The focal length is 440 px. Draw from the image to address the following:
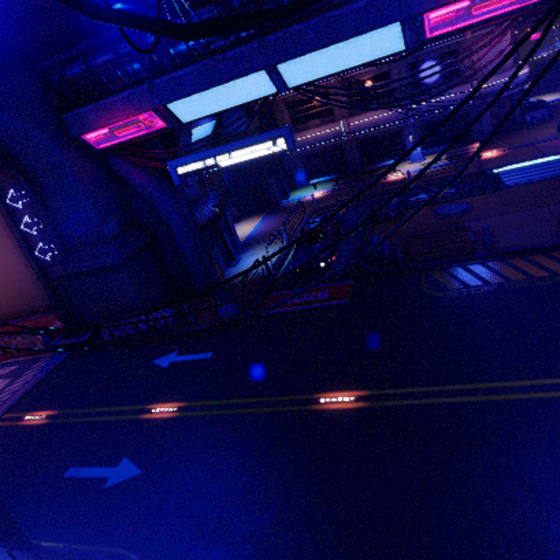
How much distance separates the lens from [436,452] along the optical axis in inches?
415

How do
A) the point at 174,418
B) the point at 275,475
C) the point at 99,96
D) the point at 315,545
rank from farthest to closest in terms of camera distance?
the point at 99,96, the point at 174,418, the point at 275,475, the point at 315,545

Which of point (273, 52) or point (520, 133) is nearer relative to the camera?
point (273, 52)

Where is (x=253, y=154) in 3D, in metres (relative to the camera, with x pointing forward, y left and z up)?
(16.29, 0.99, 4.79)

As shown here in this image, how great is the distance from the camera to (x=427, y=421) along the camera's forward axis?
1144 cm

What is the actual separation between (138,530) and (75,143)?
1636 cm

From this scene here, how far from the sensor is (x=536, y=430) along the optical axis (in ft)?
33.5

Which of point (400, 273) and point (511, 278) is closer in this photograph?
point (511, 278)

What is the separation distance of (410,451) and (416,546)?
2.32m

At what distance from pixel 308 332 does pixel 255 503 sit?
7302 mm

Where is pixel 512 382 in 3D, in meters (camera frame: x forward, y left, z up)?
(11.69, -6.14, -2.68)

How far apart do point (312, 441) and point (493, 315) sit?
7325 millimetres

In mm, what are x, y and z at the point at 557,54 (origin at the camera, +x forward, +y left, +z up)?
(2799, -1822, 1489)

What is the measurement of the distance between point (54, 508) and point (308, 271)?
14.1 metres

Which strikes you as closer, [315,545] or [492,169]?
[315,545]

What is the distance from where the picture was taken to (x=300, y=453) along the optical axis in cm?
1180

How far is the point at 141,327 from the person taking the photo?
70.2 feet

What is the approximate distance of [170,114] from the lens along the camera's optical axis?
719 inches

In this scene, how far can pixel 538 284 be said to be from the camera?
50.0 ft

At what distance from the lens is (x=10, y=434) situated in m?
17.2

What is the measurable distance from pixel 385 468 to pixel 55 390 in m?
15.0

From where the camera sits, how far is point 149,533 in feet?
36.3

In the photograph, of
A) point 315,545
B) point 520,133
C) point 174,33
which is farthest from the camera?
point 520,133
